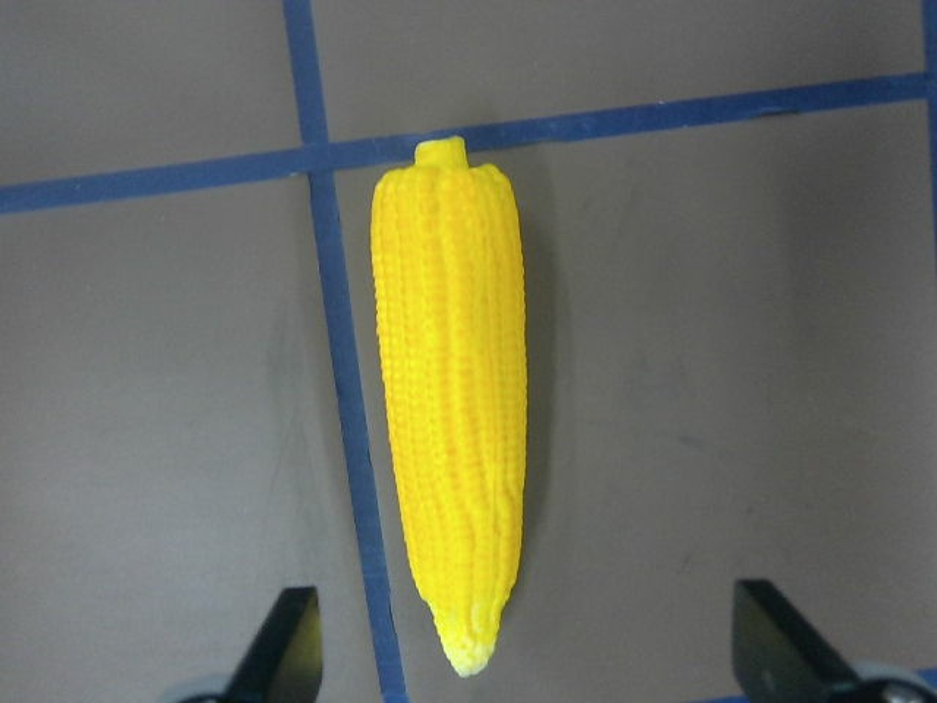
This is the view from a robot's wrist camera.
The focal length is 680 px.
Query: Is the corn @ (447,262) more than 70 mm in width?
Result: no
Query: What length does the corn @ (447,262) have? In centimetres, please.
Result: 18
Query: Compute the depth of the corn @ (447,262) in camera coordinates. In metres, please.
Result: 0.21
